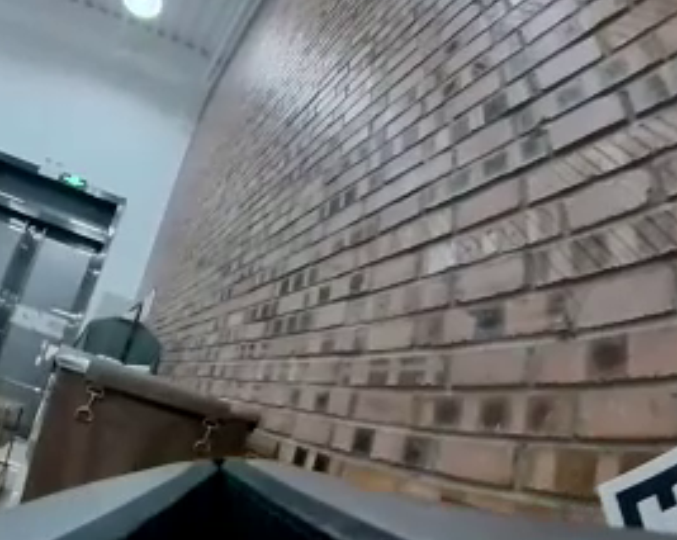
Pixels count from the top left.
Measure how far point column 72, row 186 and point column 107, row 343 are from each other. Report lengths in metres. My estimate is 3.14 meters.
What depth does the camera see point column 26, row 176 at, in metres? Its depth is about 3.48 meters.
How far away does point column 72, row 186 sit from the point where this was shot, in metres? 3.79 meters, roughly.
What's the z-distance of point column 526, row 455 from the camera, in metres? About 0.42 meters from the camera.
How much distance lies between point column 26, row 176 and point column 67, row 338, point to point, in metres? 2.09 meters
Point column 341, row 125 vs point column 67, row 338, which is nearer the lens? point column 341, row 125
